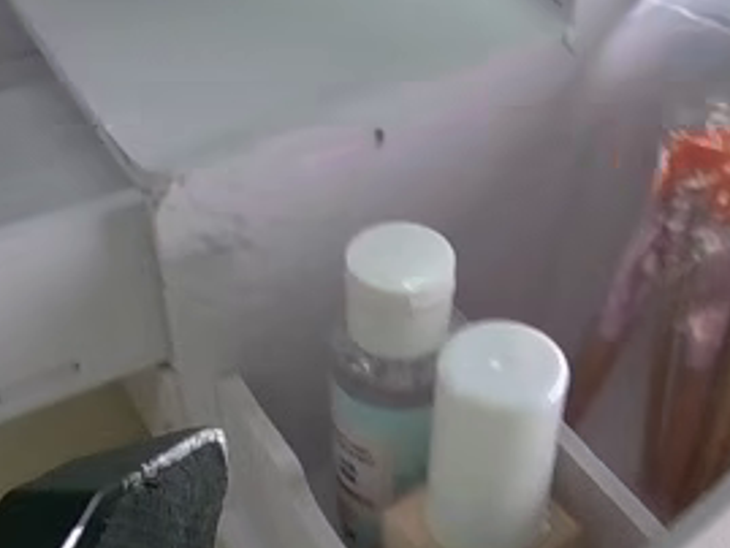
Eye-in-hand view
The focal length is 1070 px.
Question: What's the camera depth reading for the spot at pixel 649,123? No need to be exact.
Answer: 288 millimeters.

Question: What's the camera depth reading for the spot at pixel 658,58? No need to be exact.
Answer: 283 millimeters.

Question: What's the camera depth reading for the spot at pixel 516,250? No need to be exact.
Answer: 295 millimeters.

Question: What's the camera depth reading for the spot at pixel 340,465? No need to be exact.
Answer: 261 millimeters.

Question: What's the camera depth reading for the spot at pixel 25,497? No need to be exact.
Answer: 77 millimeters.

